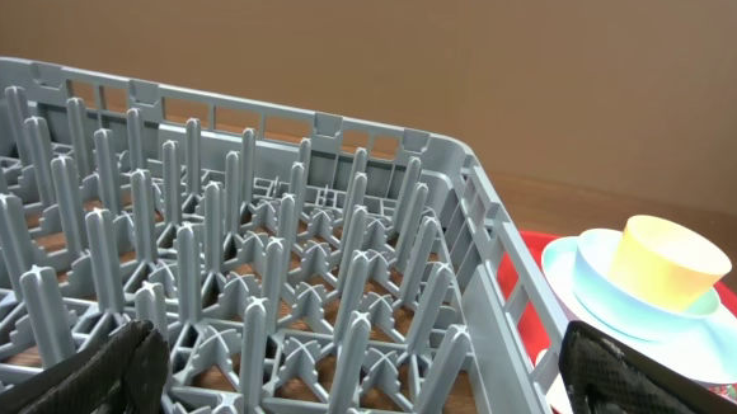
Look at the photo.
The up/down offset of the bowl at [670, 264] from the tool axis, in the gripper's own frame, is 11.8 centimeters down.
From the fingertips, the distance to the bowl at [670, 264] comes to 33.1 centimeters.
